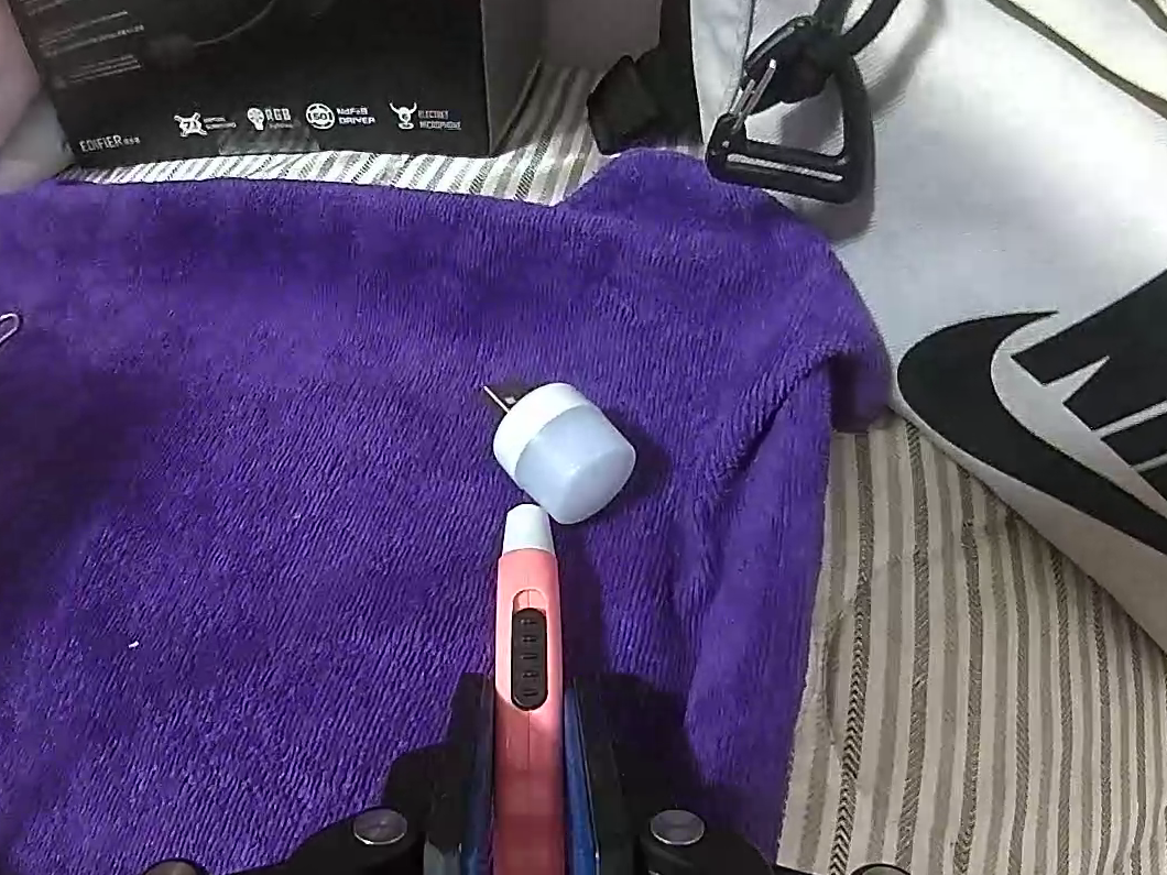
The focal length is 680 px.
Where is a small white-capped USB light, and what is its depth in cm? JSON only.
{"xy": [567, 452], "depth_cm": 13.2}
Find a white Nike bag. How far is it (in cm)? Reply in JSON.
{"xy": [1066, 216], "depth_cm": 8.2}
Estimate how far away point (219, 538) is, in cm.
14.8
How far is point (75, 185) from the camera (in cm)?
17.6
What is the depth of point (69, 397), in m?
0.172
